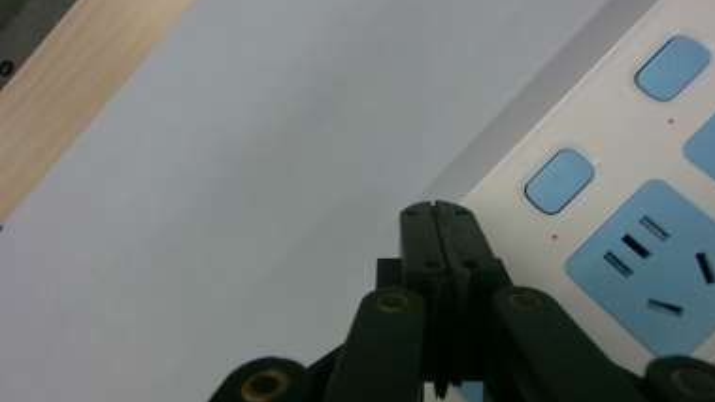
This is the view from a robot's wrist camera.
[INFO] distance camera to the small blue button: 11.1 cm
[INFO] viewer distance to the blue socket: 10.1 cm
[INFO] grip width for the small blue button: 1.1 cm
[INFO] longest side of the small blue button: 1.8 cm
